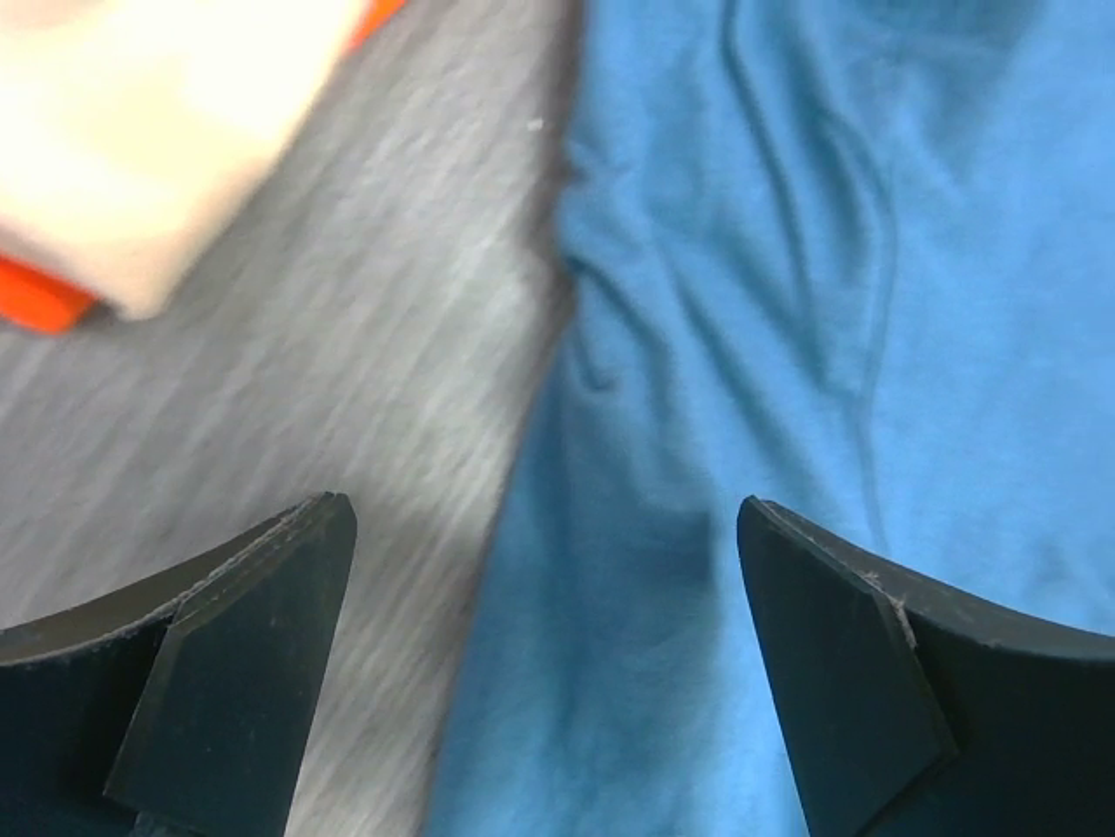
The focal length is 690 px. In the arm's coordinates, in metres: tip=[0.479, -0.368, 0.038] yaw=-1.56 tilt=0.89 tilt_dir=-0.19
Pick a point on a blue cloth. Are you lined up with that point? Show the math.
Blue cloth: pixel (838, 218)
Spot straight below the gripper: (537, 502)
Error right in the image ≈ 0.068 m
Error up in the image ≈ 0.064 m
Image right, in the arm's axes = (cos(yaw), sin(yaw)) = (cos(-1.56), sin(-1.56)) = (0.011, -1.000)
Image up, in the arm's axes = (-sin(yaw), cos(yaw)) = (1.000, 0.011)
Move = error right × image right + error up × image up = 0.068 × (0.011, -1.000) + 0.064 × (1.000, 0.011) = (0.065, -0.067) m
Goal = tip + move = (0.479, -0.368) + (0.065, -0.067) = (0.544, -0.435) m
Length of the move = √(0.065² + (-0.067)²) = 0.093 m
Lined up (within 0.02 m)? 0.093 ≥ 0.02, so no
